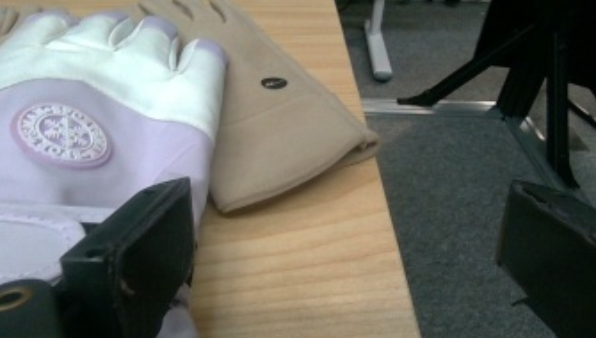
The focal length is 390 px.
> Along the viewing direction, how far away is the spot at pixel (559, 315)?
It's 2.9 in away.
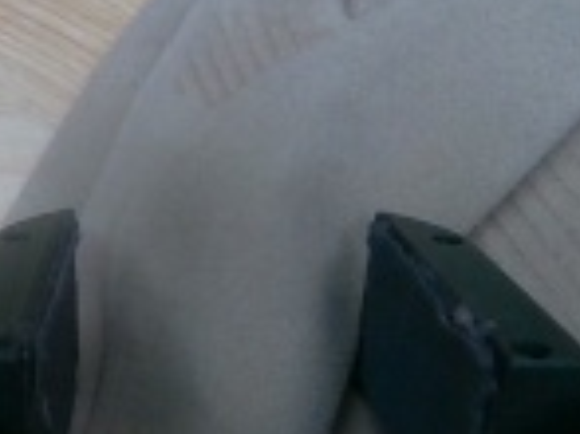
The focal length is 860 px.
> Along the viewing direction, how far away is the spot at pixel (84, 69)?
It's 5.6 in away.
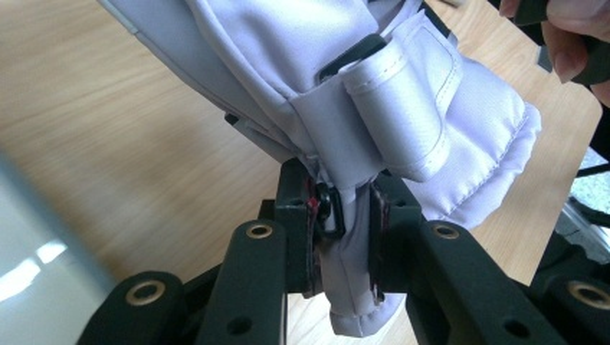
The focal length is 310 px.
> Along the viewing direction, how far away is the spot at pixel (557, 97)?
It's 14.8 in away.
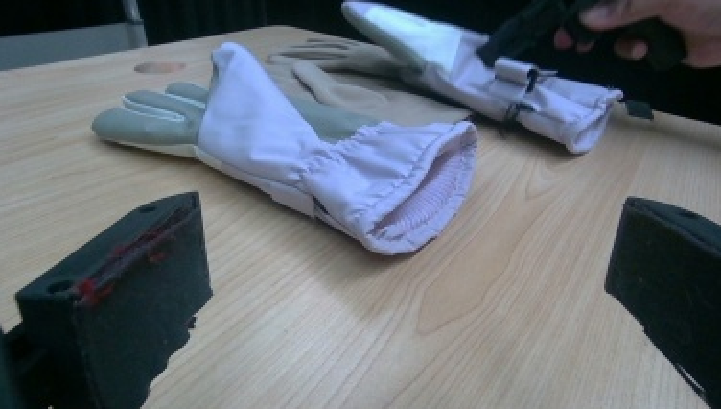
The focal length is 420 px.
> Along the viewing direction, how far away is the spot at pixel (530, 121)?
It's 11.9 in away.
